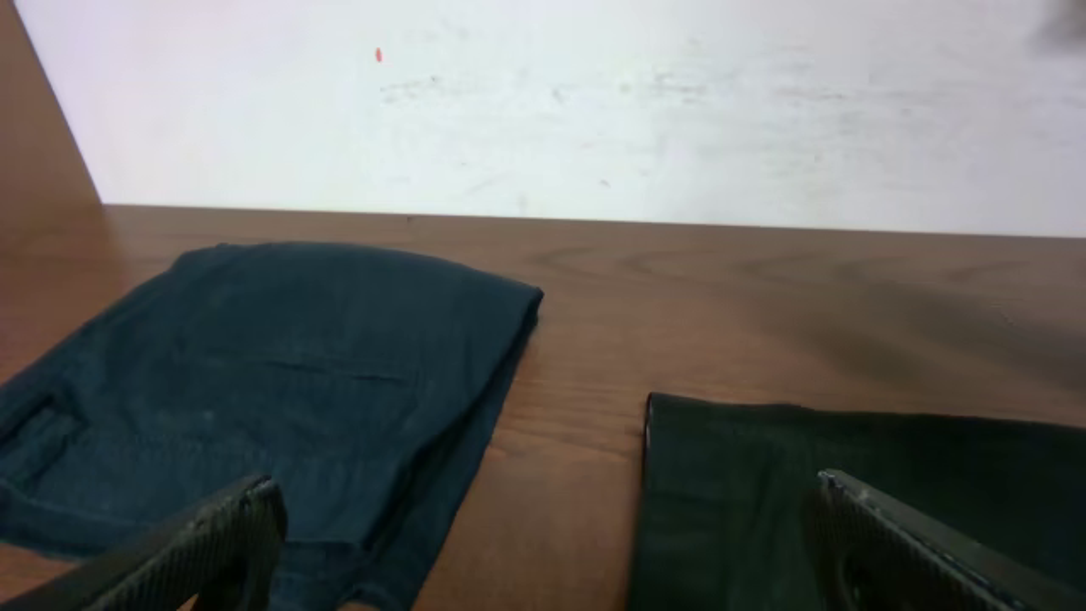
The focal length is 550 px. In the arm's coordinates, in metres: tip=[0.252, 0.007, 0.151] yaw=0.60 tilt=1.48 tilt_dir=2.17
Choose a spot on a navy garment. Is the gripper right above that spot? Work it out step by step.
Navy garment: at (302, 364)
Going straight down, the gripper lands: below the image
Error right in the image ~ -0.136 m
Error up in the image ~ 0.189 m
Image right, in the arm's axes = (cos(yaw), sin(yaw)) = (cos(0.60), sin(0.60)) = (0.825, 0.565)
Image up, in the arm's axes = (-sin(yaw), cos(yaw)) = (-0.565, 0.825)
Move = error right * image right + error up * image up = -0.136 * (0.825, 0.565) + 0.189 * (-0.565, 0.825) = (-0.219, 0.079) m
Target = tip + move = (0.252, 0.007) + (-0.219, 0.079) = (0.033, 0.086) m
Distance to move = sqrt((-0.219)**2 + 0.079**2) = 0.233 m
Lined up (within 0.02 m)? 0.233 >= 0.02, so no
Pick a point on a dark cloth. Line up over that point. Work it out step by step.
Dark cloth: at (986, 474)
Going straight down, the gripper lands: below the image
Error right in the image ~ 0.247 m
Error up in the image ~ 0.145 m
Image right, in the arm's axes = (cos(yaw), sin(yaw)) = (cos(0.60), sin(0.60)) = (0.825, 0.565)
Image up, in the arm's axes = (-sin(yaw), cos(yaw)) = (-0.565, 0.825)
Move = error right * image right + error up * image up = 0.247 * (0.825, 0.565) + 0.145 * (-0.565, 0.825) = (0.122, 0.259) m
Target = tip + move = (0.252, 0.007) + (0.122, 0.259) = (0.374, 0.266) m
Distance to move = sqrt(0.122**2 + 0.259**2) = 0.286 m
Lined up before moving (within 0.02 m)? 0.286 >= 0.02, so no
